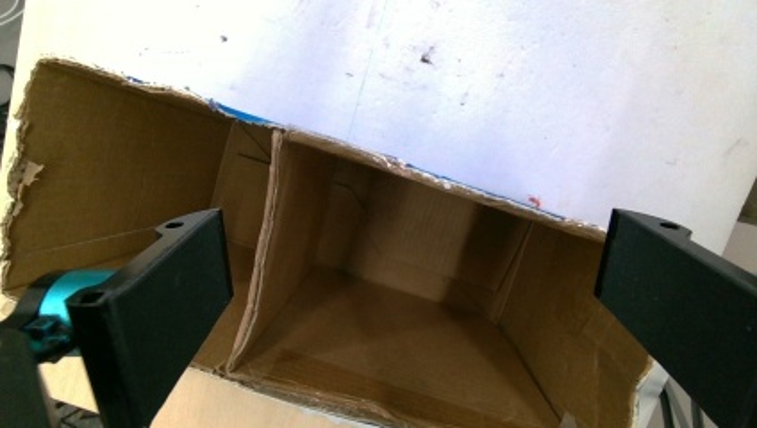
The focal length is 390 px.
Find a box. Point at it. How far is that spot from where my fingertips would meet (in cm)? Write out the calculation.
Where the fingertips would meet: pixel (411, 239), depth: about 11.4 cm
Box: pixel (416, 316), depth: about 26.2 cm
Forward = object depth - fingertip depth = 26.2 - 11.4 = 14.8 cm
Right of the fingertips: about 1.6 cm
Down from the fingertips: about 6.2 cm
Distance = sqrt(forward^2 + right^2 + down^2) = sqrt(14.8^2 + 1.6^2 + 6.2^2) = 16.1 cm
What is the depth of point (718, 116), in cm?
27.8
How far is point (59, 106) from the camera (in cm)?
15.6
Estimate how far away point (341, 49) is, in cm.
29.1
